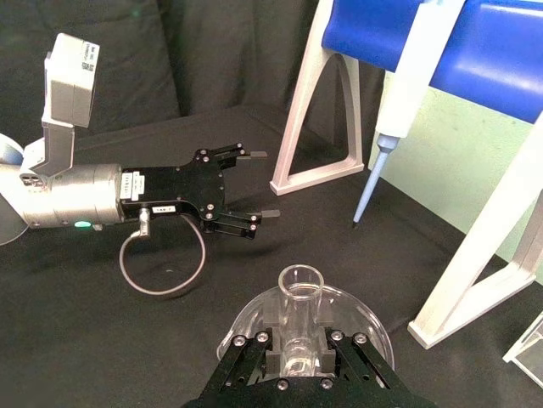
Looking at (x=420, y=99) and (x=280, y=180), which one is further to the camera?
(x=280, y=180)

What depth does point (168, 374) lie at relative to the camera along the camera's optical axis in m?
0.294

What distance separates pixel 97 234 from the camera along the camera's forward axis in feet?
1.419

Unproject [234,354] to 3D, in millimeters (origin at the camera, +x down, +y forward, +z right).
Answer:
(56, 125, -14)

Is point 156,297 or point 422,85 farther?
point 156,297

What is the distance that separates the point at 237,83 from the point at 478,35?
0.573m

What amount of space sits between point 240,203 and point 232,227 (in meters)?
0.169

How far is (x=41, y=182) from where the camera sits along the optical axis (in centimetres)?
27.4

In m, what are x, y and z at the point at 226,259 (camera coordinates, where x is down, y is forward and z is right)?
(0.066, 0.401, -0.053)

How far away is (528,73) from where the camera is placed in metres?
0.226

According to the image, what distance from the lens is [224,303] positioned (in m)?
0.353

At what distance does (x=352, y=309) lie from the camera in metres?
0.183

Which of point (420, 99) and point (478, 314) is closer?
point (420, 99)

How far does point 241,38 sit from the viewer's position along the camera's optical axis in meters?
0.697

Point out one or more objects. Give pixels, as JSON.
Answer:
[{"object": "beaker", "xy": [366, 317]}]

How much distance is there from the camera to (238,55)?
0.717 meters

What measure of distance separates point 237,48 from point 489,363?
68.1cm

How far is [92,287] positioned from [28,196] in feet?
0.438
